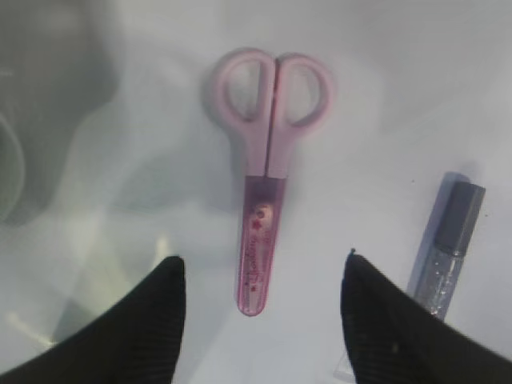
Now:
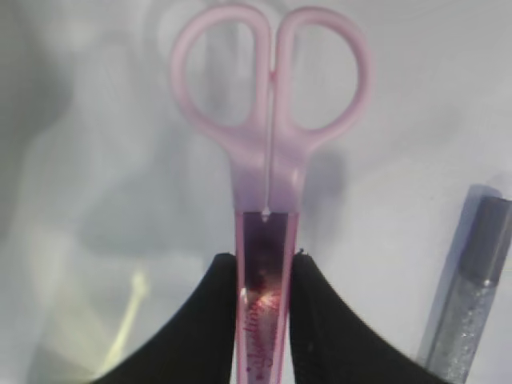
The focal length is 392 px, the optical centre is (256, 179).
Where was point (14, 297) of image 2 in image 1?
[50, 252]
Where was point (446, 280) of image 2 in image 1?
[423, 252]
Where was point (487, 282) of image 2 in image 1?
[456, 252]
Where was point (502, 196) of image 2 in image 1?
[471, 182]
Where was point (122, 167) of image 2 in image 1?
[154, 142]
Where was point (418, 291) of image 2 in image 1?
[399, 261]
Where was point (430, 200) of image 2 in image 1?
[412, 183]
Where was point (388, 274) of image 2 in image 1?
[374, 245]
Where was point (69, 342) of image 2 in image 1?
[96, 295]
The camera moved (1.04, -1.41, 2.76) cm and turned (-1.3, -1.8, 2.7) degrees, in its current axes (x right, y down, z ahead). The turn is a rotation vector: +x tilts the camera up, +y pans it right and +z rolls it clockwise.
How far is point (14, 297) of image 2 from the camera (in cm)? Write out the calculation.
Same point in image 1: (50, 252)
Lens distortion: small
Corrected for the turn = (50, 252) rotated by (1.3, 1.8, -2.7) degrees = (70, 251)
Shift in x = 70 - 14 = 56 px
Pixels from centre = 70 - 256 = -186 px
Depth = (focal length × move right - pixels from centre × move ahead) / shift = (392 × 1.04 - (-186) × 2.76) / 56 = (407.68 - (-513.36)) / 56 = 921.04 / 56 = 16.4 cm
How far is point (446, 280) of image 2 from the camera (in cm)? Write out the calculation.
Same point in image 1: (423, 252)
Lens distortion: small
Corrected for the turn = (423, 252) rotated by (1.3, 1.8, -2.7) degrees = (440, 235)
Shift in y = 235 - 280 = -45 px
Pixels from centre = 235 - 179 = 56 px
Depth = (focal length × move down - pixels from centre × move ahead) / shift = (392 × (-1.41) - 56 × 2.76) / (-45) = (-552.72 - 154.56) / (-45) = -707.28 / (-45) = 15.7 cm
